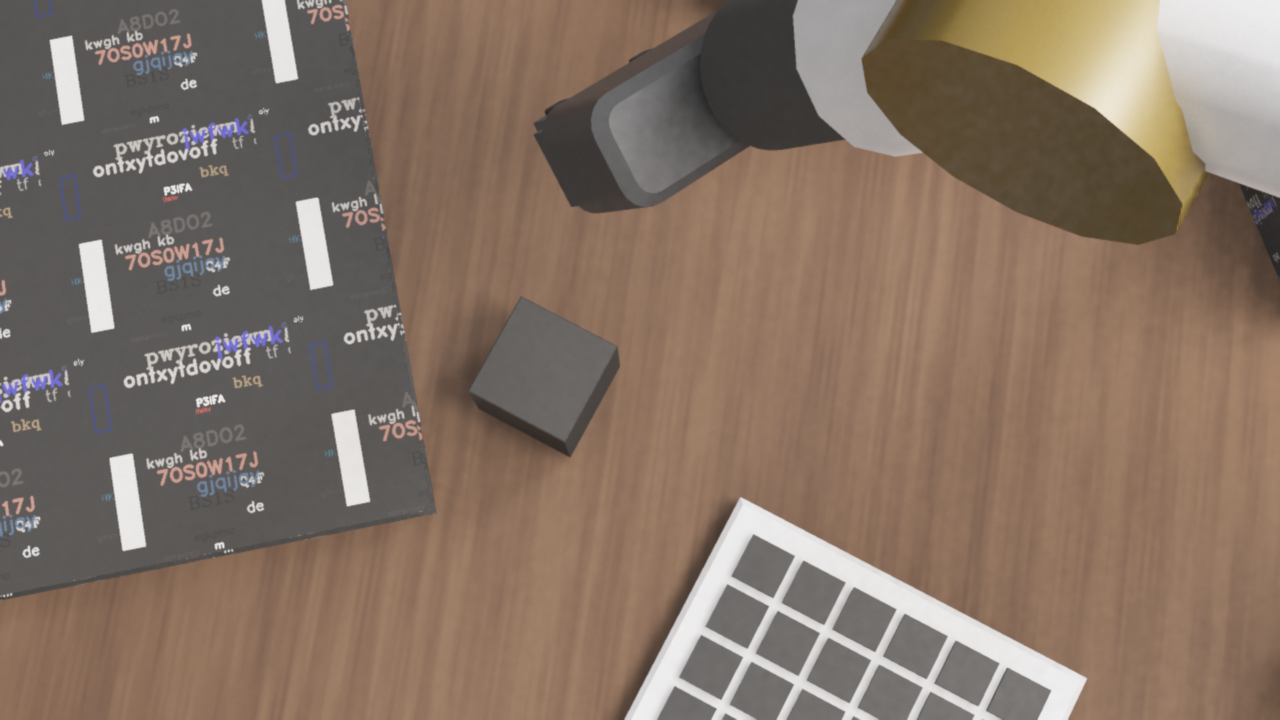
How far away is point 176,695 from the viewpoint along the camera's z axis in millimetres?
608

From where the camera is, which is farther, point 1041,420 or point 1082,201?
point 1041,420

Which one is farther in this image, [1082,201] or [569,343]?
[569,343]

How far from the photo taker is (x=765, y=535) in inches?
23.69

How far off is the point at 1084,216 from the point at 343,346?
1.078 ft

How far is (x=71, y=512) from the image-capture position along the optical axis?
1.991 ft

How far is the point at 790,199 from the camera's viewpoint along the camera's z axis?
2.096 feet

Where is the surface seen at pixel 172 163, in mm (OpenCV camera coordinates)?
(-166, -70, 630)

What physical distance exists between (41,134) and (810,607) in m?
0.318

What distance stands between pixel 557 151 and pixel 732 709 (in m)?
0.226

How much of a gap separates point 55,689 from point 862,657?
27.5cm

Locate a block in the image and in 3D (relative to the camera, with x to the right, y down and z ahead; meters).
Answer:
[545,376], at (-0.031, 0.005, 0.590)

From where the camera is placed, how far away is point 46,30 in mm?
641

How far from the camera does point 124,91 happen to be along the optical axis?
2.086 feet

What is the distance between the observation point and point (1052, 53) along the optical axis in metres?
0.305

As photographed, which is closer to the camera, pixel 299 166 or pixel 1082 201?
pixel 1082 201

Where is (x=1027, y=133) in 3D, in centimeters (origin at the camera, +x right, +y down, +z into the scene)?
(7.2, -4.2, 32.9)

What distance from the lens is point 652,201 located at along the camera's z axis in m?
0.437
